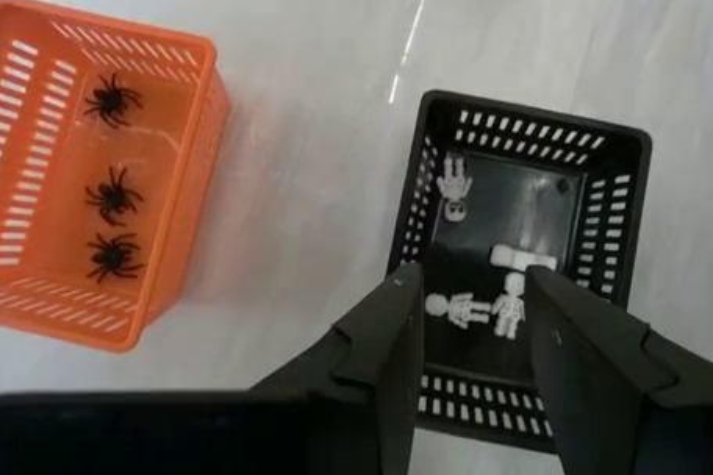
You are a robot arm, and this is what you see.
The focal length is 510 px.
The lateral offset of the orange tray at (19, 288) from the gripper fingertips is 22.4 cm left.
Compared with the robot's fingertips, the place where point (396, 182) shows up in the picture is higher.
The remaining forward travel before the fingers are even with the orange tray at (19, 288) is 13.1 cm.
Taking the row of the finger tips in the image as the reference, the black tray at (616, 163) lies above it.
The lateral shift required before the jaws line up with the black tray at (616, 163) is 8.4 cm right.
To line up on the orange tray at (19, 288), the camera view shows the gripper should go down.
